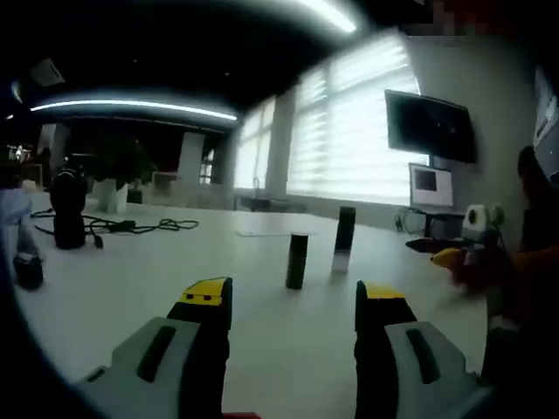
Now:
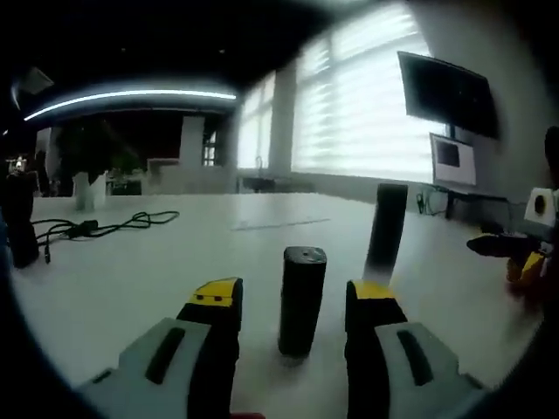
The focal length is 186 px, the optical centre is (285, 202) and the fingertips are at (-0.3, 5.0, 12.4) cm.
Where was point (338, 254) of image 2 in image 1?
[321, 265]
